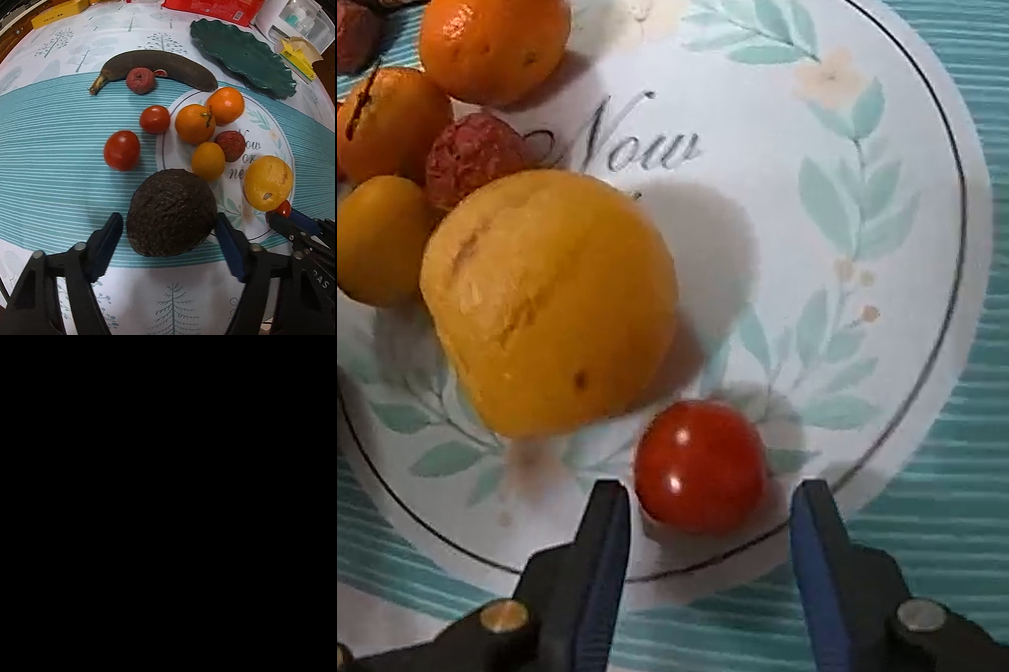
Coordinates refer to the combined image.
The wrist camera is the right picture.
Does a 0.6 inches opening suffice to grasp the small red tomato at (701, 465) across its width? nope
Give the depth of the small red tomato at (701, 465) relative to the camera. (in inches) 4.5 inches
